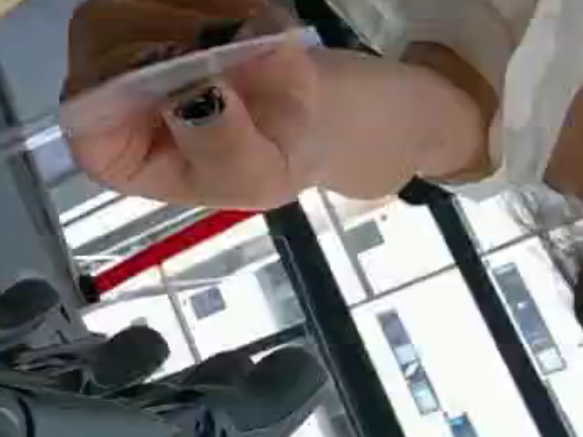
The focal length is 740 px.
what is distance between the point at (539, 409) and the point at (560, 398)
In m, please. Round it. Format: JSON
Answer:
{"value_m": 0.1}
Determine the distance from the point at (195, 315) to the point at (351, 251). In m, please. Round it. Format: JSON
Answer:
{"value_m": 0.9}
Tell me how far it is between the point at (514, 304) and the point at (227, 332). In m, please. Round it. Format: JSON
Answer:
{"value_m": 1.4}
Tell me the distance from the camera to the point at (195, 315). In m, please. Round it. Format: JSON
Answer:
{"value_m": 4.0}
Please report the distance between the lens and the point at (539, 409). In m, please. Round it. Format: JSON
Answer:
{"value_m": 3.3}
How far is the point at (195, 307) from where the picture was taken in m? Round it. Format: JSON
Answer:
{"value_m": 4.0}
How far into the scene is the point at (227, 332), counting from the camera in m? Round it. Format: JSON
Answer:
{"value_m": 3.9}
